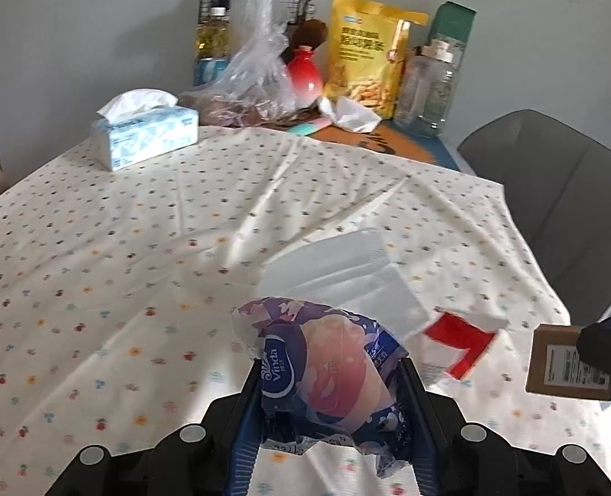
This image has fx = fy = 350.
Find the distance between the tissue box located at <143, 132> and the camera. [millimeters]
413 millimeters
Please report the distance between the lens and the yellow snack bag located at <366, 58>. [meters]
0.675 meters
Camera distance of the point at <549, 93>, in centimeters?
79.1 centimeters
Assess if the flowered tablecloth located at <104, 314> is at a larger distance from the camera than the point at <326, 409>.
yes
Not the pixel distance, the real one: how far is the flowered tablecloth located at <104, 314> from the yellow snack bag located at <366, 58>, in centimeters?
70.1 centimeters
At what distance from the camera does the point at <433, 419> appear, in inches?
3.0 inches
